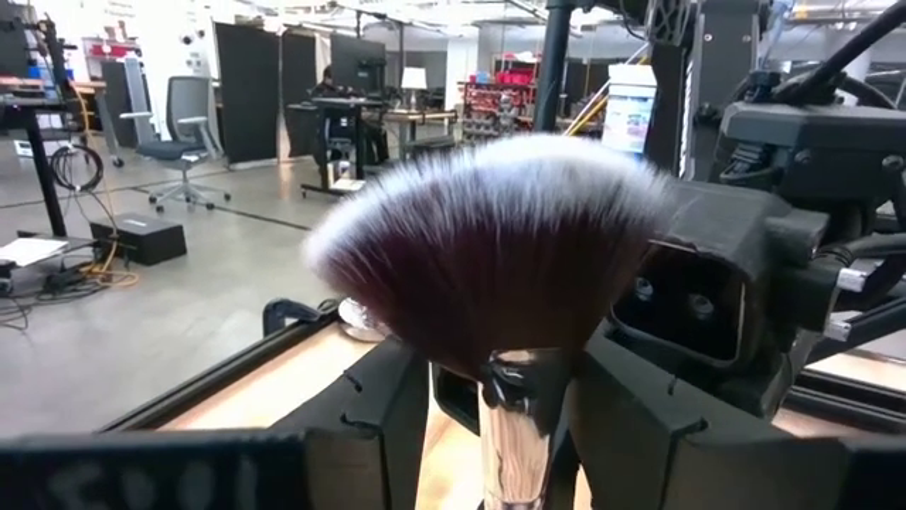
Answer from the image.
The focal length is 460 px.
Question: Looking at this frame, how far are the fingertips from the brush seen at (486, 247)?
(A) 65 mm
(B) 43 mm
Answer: B

